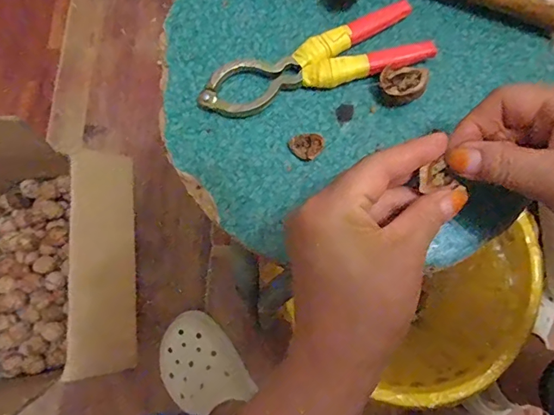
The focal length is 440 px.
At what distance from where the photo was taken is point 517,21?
0.303 meters

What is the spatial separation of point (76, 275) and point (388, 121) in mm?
425

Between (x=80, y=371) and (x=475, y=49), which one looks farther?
(x=80, y=371)

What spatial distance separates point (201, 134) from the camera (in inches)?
11.78

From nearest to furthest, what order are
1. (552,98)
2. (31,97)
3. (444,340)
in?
1. (552,98)
2. (444,340)
3. (31,97)

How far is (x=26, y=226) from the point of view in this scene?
0.694 meters

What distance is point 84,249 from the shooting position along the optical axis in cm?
55.6

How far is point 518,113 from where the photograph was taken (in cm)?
22.2

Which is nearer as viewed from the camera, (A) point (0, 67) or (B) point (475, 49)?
(B) point (475, 49)

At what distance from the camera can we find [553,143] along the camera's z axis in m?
0.215

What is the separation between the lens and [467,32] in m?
0.310

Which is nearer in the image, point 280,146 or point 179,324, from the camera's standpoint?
point 280,146

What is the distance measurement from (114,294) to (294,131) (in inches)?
15.22

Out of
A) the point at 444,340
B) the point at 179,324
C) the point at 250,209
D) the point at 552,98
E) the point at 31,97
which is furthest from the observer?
the point at 31,97

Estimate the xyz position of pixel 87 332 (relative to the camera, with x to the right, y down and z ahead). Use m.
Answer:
(-0.222, 0.146, 0.536)

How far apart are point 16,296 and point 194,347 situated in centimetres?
28.5

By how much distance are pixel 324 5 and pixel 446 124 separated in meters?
0.127

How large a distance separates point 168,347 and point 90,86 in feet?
1.592

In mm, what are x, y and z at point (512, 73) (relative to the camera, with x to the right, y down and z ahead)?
(171, -97, 301)

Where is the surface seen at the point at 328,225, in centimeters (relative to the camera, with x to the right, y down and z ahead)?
(2.4, 0.8, 20.2)

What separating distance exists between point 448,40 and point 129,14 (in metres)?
0.706

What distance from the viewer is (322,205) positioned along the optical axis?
0.210 m

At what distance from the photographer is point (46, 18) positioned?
84.3cm
